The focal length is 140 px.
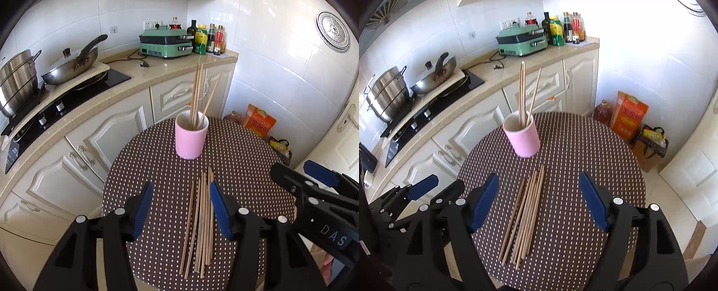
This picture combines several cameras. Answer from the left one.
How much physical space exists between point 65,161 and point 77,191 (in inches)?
9.37

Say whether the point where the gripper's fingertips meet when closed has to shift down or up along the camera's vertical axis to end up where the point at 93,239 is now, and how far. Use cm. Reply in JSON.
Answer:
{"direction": "down", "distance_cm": 2.2}

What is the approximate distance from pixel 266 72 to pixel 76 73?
123.0 cm

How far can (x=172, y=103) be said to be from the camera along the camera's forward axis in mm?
753

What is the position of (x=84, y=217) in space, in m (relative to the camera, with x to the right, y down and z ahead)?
(-0.062, 0.044, 0.065)

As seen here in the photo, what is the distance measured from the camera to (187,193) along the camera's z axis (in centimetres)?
34.1

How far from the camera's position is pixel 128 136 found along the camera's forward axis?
0.666 metres

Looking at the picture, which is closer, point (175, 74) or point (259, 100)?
point (175, 74)

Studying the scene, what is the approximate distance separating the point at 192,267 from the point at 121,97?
1.965 feet

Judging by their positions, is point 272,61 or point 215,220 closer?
point 215,220

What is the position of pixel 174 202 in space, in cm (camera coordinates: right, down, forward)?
(-1.5, 13.1, 32.5)

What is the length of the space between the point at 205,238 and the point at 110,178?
0.299 meters

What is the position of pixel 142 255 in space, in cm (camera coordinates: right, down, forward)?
(-8.7, 24.2, 23.8)

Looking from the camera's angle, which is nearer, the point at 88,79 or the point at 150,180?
the point at 150,180

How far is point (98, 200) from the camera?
0.760m

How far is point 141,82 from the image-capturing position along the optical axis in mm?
512

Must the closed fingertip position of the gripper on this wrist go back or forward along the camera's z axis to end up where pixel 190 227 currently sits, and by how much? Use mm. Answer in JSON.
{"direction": "forward", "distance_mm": 156}

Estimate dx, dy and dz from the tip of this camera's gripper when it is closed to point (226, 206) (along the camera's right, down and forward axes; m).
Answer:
(0.033, 0.005, -0.043)

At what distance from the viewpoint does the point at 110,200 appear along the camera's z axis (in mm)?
315

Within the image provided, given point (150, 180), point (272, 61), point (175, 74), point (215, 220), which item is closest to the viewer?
point (215, 220)

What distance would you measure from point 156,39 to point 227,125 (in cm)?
67.0

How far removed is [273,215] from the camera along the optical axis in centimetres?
29.1

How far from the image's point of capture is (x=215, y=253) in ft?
0.808

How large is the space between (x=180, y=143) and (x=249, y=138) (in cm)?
27.0

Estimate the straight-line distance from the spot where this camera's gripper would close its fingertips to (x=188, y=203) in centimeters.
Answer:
21.8

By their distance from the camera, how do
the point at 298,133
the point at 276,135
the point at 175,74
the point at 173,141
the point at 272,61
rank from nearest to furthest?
the point at 173,141 < the point at 175,74 < the point at 272,61 < the point at 298,133 < the point at 276,135

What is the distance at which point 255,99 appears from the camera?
1029 mm
